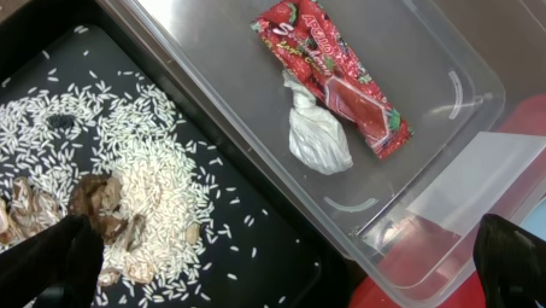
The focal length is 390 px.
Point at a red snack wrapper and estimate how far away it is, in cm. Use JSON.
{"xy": [297, 30], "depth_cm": 28.1}
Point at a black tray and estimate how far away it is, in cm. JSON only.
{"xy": [297, 269], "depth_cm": 27.9}
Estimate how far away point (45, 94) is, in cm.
26.4
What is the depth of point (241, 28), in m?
0.292
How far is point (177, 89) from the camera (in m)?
0.272
